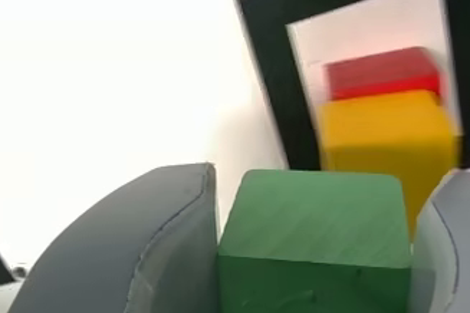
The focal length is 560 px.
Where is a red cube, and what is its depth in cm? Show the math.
Position in the image: (406, 69)
Endpoints: (326, 73), (439, 73)
Size in pixels = 439 − 326 = 113 px
True size ≈ 4.5 cm
Depth = focal length × true size / size in pixels = 560 × 4.5 / 113 = 22.3 cm
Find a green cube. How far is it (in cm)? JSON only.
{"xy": [315, 243], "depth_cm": 11.2}
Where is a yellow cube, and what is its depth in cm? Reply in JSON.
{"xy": [398, 134], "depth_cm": 17.7}
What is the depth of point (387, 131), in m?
0.180
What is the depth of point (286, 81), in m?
0.248
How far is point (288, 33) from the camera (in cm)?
23.8
